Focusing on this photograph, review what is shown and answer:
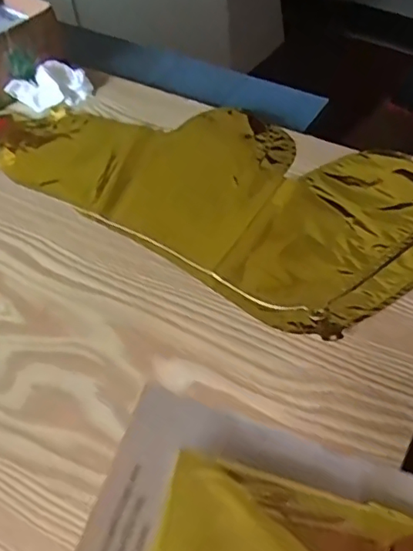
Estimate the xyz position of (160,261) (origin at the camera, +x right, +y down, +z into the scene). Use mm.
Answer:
(-34, -12, 471)

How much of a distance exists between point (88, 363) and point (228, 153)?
0.24m

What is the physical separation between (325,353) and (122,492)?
19.4cm

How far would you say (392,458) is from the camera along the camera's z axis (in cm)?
34.7

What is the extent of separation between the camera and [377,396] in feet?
1.22

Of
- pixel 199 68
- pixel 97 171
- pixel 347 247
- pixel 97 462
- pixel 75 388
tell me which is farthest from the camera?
pixel 199 68

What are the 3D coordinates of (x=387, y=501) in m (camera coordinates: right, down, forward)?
(0.084, 0.104, 0.267)

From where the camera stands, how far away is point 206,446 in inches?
10.52

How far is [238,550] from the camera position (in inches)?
9.17

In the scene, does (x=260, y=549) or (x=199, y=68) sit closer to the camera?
(x=260, y=549)

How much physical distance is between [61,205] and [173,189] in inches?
3.89

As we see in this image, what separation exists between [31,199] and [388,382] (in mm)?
342

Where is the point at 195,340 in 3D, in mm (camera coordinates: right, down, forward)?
(-6, 45, 420)

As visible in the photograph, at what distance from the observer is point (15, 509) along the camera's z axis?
1.177 feet

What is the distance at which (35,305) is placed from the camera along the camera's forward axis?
1.500 ft

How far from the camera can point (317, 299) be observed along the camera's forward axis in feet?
1.41

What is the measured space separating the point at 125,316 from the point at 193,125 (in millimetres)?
221

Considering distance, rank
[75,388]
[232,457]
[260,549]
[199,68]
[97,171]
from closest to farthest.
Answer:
[260,549]
[232,457]
[75,388]
[97,171]
[199,68]

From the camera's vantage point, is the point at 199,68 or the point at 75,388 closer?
the point at 75,388

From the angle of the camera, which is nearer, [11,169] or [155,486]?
[155,486]

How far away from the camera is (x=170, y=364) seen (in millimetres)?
406

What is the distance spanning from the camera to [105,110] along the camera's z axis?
2.033ft

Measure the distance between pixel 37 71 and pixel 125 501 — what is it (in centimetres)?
51.5
